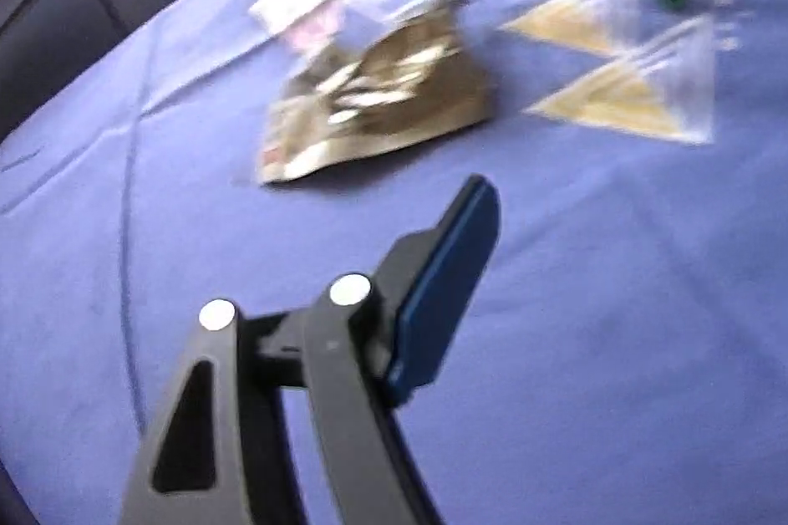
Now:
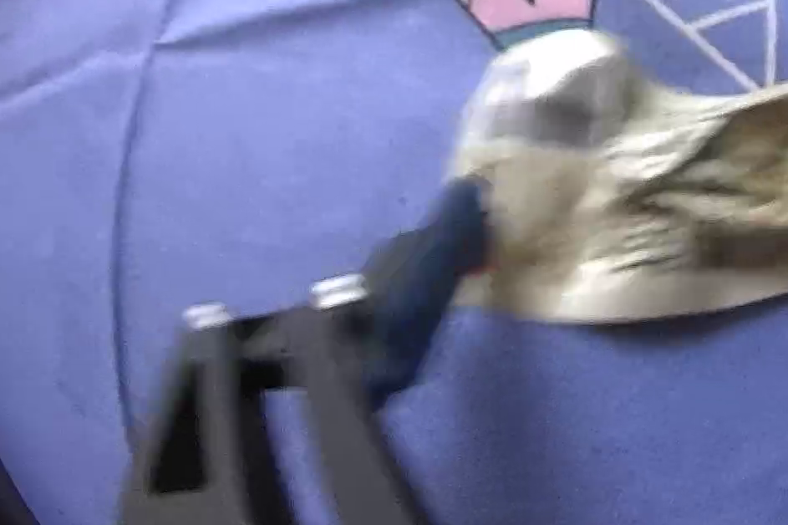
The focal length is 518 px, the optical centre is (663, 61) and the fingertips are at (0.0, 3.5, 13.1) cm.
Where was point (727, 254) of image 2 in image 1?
[376, 125]
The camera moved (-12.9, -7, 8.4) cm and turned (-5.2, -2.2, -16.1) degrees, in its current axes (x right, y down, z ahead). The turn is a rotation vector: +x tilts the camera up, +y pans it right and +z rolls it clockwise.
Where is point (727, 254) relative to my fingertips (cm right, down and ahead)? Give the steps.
In image 1: (376, 125)
Lens distortion: too large to triangulate
Depth by eye ≈ 11.6 cm
Right of the camera ≈ 1.5 cm
Down from the camera ≈ 4.6 cm
Offset = (right, down, depth) − fingertips = (1.5, 4.6, 11.6) − (0.0, 3.5, 13.1) = (1.5, 1.1, -1.5) cm
Between the fingers? yes
